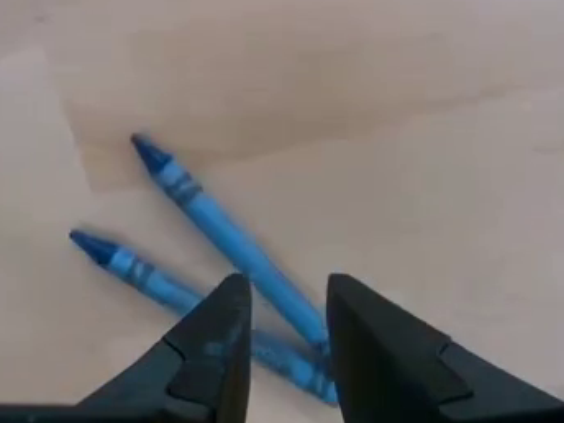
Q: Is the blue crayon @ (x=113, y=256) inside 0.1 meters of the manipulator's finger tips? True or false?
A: true
